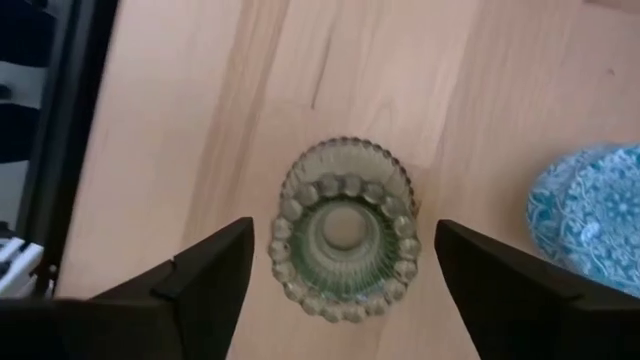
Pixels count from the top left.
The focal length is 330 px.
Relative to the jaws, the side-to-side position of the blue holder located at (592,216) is 9.4 centimetres to the right.
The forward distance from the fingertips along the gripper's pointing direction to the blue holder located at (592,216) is 1.5 centimetres.
